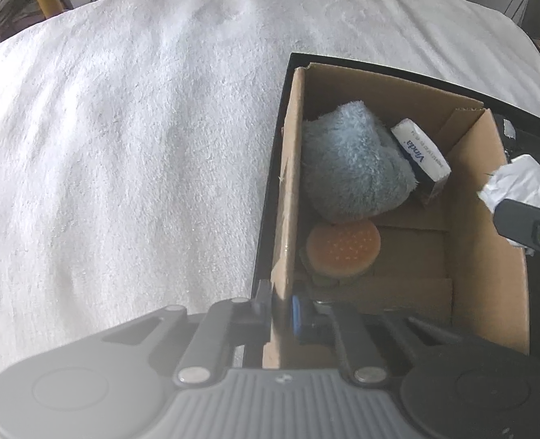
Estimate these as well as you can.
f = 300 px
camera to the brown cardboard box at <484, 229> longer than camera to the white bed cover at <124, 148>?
no
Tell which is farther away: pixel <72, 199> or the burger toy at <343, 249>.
pixel <72, 199>
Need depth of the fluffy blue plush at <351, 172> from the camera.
roughly 6.1 in
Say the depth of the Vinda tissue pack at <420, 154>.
roughly 7.0 in
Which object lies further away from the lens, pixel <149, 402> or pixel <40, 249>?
pixel <40, 249>
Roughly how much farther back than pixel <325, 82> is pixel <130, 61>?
roughly 5.7 in
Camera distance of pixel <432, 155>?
roughly 6.8 in
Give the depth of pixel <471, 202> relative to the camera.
roughly 7.5 in
